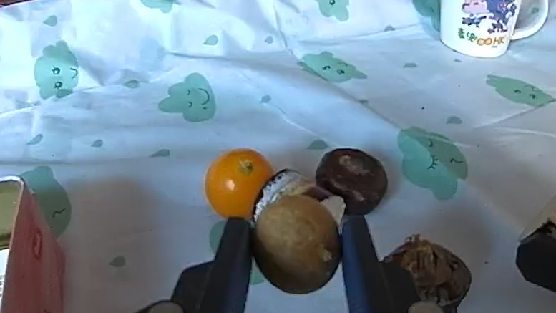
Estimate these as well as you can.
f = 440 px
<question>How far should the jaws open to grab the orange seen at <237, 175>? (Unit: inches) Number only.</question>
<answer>1.1</answer>
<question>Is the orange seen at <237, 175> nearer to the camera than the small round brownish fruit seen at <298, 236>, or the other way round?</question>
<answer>small round brownish fruit</answer>
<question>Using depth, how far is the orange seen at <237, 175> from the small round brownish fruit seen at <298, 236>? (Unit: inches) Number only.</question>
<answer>3.9</answer>
